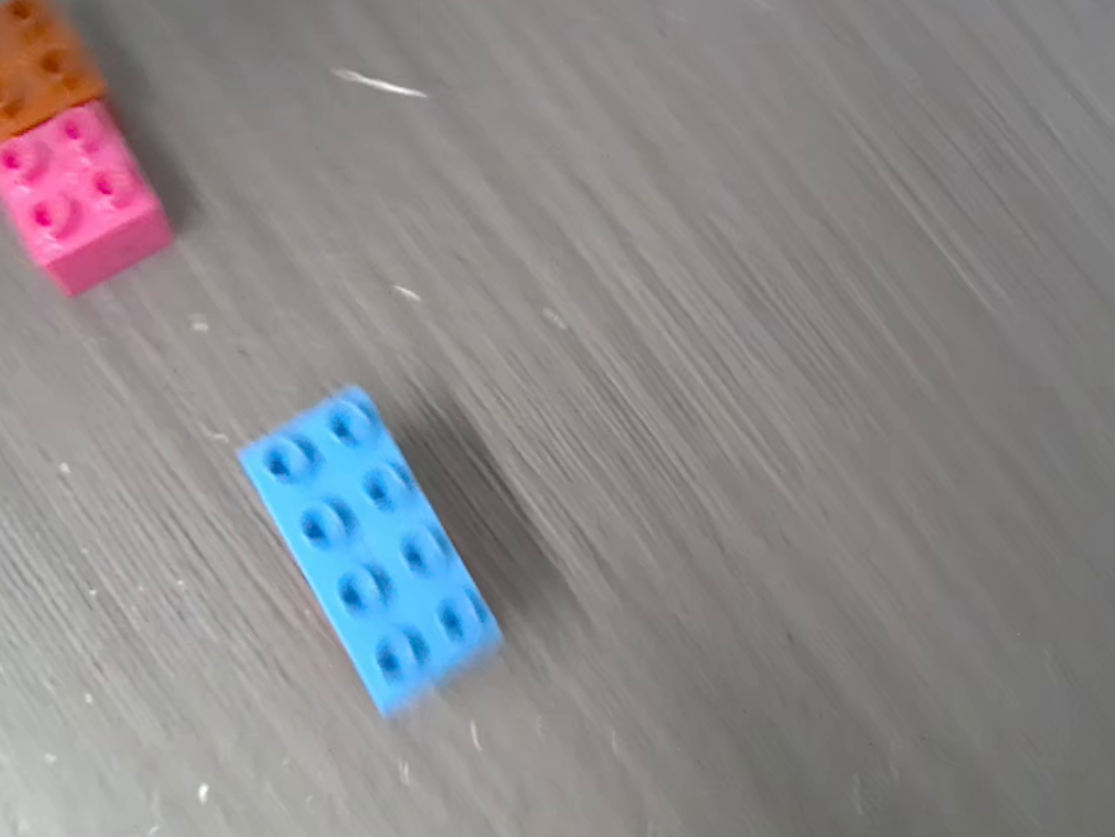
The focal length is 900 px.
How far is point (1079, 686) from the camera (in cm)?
26.2
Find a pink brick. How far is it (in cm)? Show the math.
Pixel: (64, 173)
Opposite edges: (18, 230), (136, 165)
Size in the image = sqrt((136 - 18)**2 + (230 - 165)**2) = 135 px
Actual size ~ 3.2 cm
Distance from the camera = focal length * actual size / size in the image = 900 * 3.2 / 135 = 21.3 cm
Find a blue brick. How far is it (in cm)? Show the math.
Pixel: (332, 479)
Opposite edges: (297, 418), (445, 679)
Size in the image = sqrt((445 - 297)**2 + (679 - 418)**2) = 300 px
Actual size ~ 6.4 cm
Distance from the camera = focal length * actual size / size in the image = 900 * 6.4 / 300 = 19.2 cm
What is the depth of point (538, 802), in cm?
23.5
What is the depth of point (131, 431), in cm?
23.9
